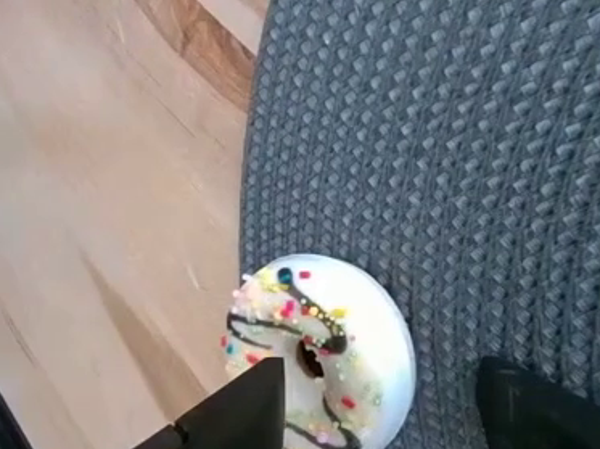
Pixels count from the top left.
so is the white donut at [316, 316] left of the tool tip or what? Yes.
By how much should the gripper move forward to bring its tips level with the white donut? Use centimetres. 1 centimeter along the approach axis.
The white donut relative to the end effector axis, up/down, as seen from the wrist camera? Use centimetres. Go 1 centimeter up.
